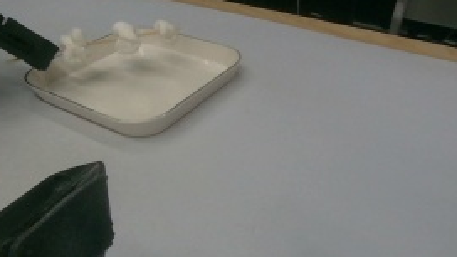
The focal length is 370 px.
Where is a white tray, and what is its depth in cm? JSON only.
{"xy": [133, 93], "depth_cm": 32.2}
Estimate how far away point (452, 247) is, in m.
0.20
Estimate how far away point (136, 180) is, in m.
0.24
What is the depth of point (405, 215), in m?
0.22
